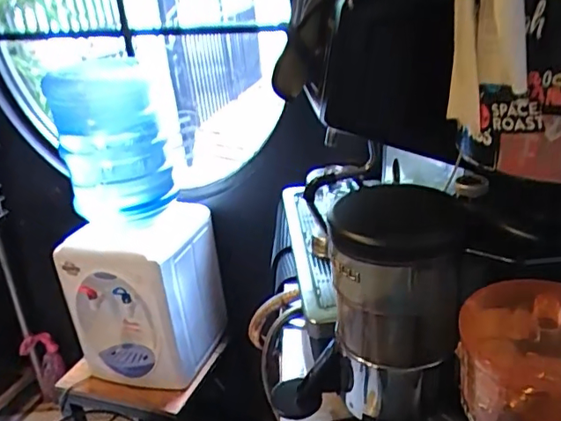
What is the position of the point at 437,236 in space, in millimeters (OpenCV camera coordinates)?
(121, 20, 413)

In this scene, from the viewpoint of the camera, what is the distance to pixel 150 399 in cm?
147.2

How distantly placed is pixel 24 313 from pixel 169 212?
885mm

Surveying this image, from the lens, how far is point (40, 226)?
175.7 cm

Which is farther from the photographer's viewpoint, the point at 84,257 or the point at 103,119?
the point at 84,257

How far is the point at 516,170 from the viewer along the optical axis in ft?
1.291

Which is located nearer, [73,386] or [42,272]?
[73,386]

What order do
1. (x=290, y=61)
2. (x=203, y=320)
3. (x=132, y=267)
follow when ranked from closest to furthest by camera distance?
(x=290, y=61)
(x=132, y=267)
(x=203, y=320)

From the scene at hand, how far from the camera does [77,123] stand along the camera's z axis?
122.0 cm

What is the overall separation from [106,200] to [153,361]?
1.539 feet

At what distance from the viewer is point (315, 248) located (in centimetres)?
78.3

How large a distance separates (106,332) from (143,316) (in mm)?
107

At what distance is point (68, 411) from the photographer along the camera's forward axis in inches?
61.51

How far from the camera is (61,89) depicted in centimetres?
121.1

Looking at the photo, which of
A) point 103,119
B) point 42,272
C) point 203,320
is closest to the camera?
point 103,119

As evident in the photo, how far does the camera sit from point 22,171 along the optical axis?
165.7cm

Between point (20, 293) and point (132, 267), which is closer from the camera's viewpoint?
point (132, 267)

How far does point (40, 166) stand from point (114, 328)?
51.8 cm

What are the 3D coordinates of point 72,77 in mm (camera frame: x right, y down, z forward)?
(-440, -281, 1183)

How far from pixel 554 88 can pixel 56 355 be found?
2024mm

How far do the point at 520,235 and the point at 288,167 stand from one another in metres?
0.873

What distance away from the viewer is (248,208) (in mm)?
1541

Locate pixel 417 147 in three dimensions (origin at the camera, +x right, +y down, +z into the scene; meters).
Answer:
(0.136, -0.063, 0.532)
